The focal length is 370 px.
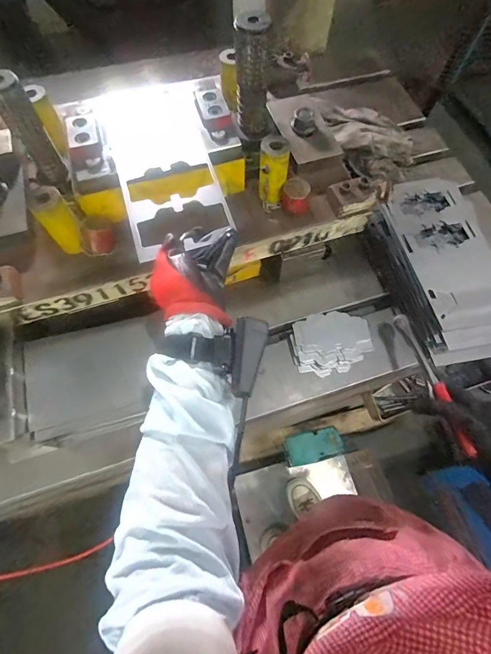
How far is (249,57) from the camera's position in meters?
0.436

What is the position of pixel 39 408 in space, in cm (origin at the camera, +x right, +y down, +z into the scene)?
(-26.3, 10.2, 49.2)

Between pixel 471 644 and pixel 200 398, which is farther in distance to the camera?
pixel 200 398

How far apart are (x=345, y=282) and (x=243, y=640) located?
1.727 feet

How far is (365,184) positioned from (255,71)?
0.702 feet

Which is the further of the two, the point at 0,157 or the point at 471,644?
the point at 0,157

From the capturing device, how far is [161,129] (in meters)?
0.505

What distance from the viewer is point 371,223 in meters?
0.665

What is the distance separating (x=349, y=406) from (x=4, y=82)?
1309mm

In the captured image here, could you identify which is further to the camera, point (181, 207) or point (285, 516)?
point (285, 516)

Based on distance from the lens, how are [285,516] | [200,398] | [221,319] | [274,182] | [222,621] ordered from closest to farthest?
1. [222,621]
2. [200,398]
3. [221,319]
4. [274,182]
5. [285,516]

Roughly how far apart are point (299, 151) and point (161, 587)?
1.854 feet

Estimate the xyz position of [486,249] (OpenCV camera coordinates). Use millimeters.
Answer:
(391, -128, 585)

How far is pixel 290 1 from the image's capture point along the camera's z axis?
0.757 metres

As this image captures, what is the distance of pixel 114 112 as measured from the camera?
20.16 inches

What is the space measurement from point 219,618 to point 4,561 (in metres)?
1.458

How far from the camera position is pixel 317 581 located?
16.71 inches

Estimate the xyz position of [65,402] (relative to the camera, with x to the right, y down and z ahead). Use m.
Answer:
(-0.248, 0.101, 0.528)

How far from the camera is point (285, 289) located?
2.117ft

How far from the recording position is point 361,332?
591mm

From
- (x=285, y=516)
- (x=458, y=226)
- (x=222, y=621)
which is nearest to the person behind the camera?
(x=222, y=621)

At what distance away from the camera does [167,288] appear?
1.196 ft

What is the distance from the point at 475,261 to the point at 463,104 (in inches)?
88.12
